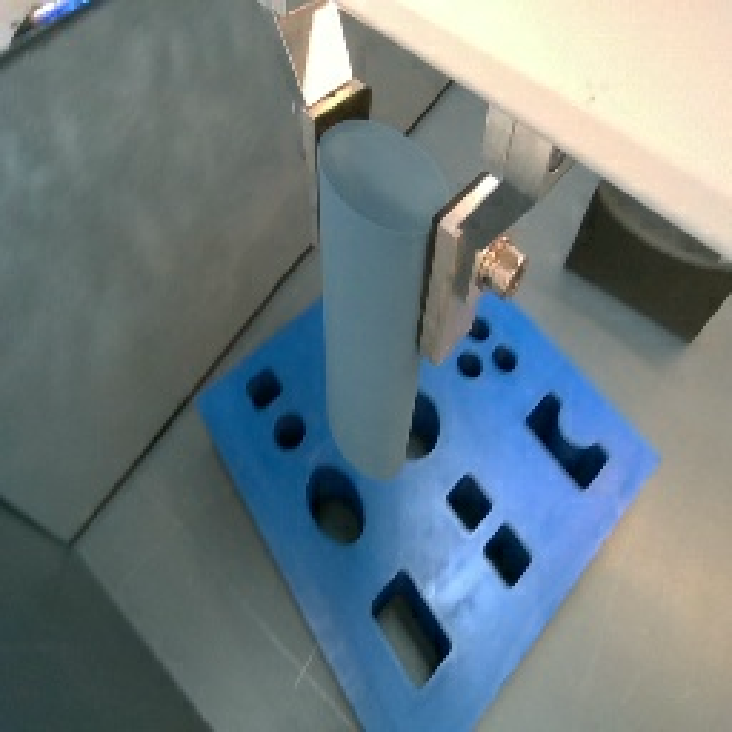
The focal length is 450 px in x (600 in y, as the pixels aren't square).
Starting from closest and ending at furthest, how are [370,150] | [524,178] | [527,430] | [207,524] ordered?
[524,178] < [370,150] < [527,430] < [207,524]

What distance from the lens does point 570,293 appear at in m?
0.42

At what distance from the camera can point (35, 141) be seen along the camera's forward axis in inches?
12.12

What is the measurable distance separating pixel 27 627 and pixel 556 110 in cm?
29.4

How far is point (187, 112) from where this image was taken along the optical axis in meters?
0.37

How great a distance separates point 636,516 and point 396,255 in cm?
31.4

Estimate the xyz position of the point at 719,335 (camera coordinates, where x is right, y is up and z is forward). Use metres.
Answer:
(0.325, 0.022, 0.398)

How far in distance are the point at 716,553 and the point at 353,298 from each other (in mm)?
343

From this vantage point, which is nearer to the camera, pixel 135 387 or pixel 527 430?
pixel 527 430

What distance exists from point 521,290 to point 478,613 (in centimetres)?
24.7

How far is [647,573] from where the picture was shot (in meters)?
0.32

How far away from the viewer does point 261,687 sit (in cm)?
28.8

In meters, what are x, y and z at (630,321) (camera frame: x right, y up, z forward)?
(0.250, 0.033, 0.407)

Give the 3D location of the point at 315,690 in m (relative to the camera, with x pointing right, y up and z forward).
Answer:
(-0.027, -0.156, 0.287)

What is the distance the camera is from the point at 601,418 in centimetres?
31.1

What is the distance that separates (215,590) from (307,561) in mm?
86

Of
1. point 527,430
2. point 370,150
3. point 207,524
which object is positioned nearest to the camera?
point 370,150

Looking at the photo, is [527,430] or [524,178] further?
[527,430]

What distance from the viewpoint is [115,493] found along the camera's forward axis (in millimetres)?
344

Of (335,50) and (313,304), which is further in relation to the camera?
(313,304)

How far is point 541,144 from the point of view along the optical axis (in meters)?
0.09

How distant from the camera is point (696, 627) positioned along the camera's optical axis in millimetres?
300

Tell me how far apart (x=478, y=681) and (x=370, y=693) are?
0.197 feet
